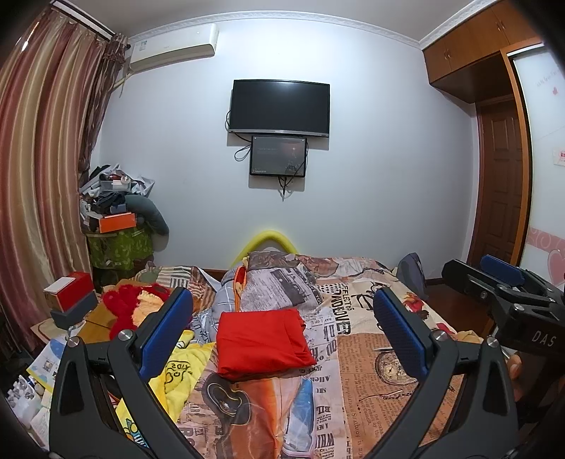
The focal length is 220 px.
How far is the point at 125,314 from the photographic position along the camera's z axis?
0.448 m

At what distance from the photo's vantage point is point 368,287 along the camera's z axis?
76.9 cm

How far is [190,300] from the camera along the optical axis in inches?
4.26

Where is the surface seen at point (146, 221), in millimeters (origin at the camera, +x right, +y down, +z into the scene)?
(-1033, -46, 1402)

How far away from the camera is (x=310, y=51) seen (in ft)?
4.384

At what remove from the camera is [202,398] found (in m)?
0.297

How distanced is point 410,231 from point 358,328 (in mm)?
1505

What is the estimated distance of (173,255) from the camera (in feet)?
5.440

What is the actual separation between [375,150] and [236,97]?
3.742ft

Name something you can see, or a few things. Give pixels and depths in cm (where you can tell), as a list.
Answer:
- red plush toy (127,307): 47.0 cm
- yellow garment (180,371): 35.2 cm
- air conditioner (173,46)
- wooden wardrobe (473,49)
- smaller screen (278,156): 145.5 cm
- red box (72,293)

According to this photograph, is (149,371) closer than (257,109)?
Yes

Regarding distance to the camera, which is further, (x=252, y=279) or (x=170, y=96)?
(x=170, y=96)

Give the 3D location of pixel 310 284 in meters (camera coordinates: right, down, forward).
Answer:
(0.106, 0.224, 0.827)

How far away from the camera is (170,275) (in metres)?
0.999

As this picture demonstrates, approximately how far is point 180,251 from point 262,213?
2.501 ft

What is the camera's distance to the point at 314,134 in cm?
143.9

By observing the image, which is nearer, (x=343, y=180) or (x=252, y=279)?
(x=252, y=279)

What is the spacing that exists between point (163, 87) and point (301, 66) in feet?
3.805
